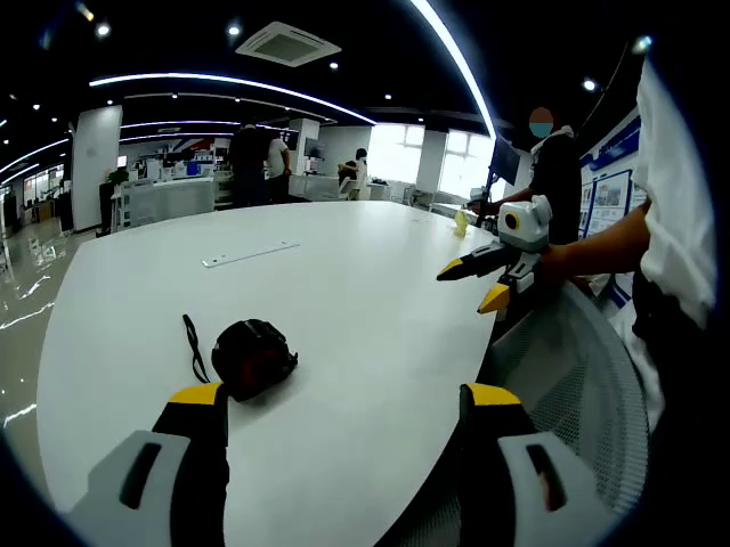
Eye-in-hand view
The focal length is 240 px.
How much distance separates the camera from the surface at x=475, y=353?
Estimated at 0.365 m.
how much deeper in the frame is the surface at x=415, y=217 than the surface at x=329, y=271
About 1.026 m.
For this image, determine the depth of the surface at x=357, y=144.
Roughly 6.438 m from the viewpoint.
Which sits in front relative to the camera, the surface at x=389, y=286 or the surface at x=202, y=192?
The surface at x=389, y=286 is closest.
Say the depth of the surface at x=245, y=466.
I'd say 0.159 m.
